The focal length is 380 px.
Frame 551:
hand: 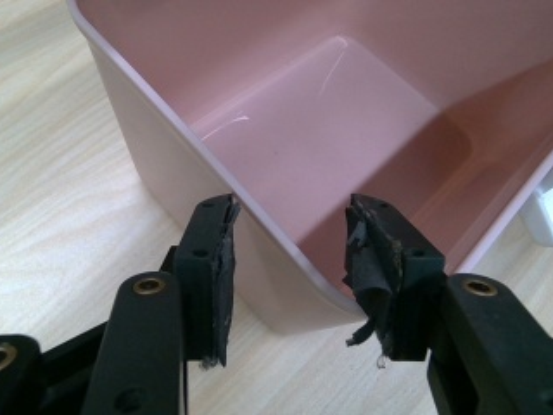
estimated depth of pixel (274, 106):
27.1 centimetres
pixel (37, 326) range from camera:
19.1 centimetres
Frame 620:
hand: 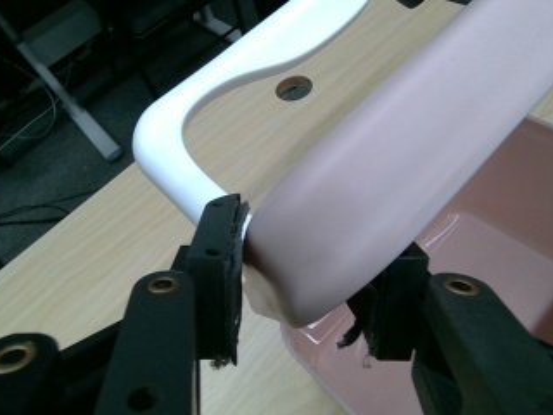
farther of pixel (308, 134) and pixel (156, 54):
Pixel (156, 54)
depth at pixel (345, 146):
8.3 centimetres
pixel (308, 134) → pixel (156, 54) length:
156.0 centimetres
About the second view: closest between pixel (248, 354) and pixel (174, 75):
Pixel (248, 354)
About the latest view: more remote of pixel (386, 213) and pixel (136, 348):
Pixel (386, 213)
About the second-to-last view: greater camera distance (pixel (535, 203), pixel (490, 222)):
Pixel (535, 203)
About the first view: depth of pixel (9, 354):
5.4 centimetres
